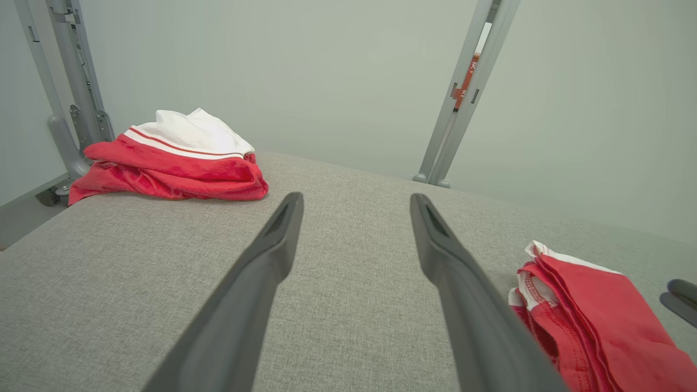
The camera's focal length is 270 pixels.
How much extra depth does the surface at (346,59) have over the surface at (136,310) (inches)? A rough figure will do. 18 inches
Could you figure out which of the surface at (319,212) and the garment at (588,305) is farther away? The surface at (319,212)
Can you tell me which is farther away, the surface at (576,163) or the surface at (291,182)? The surface at (576,163)
